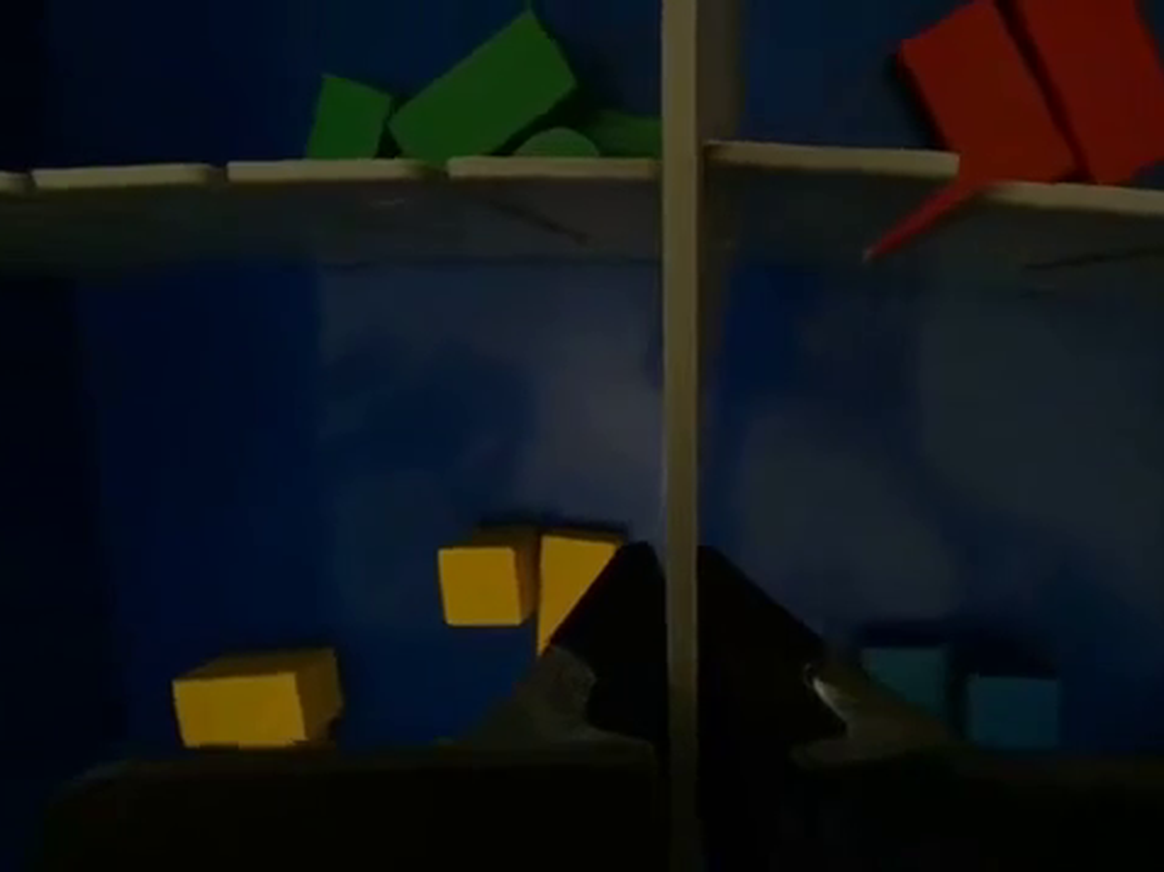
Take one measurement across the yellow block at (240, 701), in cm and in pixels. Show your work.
Real size ≈ 4.6 cm
Edge pixels: (177, 707), (339, 694)
Size in pixels = √((339 - 177)² + (707 - 694)²) = 163 px
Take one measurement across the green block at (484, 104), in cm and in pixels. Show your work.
Real size ≈ 2.0 cm
Edge pixels: (456, 67), (509, 137)
Size in pixels = √((509 - 456)² + (137 - 67)²) = 88 px
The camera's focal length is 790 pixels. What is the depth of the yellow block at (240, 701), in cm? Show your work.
Depth = focal length × real size / size in pixels = 790 × 4.6 / 163 = 22.3 cm
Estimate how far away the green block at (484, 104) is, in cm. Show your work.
Depth = focal length × real size / size in pixels = 790 × 2.0 / 88 = 18.0 cm
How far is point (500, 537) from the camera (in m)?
0.224
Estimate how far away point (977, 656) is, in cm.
22.2
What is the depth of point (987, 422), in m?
0.212
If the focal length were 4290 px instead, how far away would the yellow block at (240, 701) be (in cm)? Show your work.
Depth = focal length × real size / size in pixels = 4290 × 4.6 / 163 = 121.1 cm
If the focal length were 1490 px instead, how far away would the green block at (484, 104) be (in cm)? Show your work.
Depth = focal length × real size / size in pixels = 1490 × 2.0 / 88 = 33.9 cm
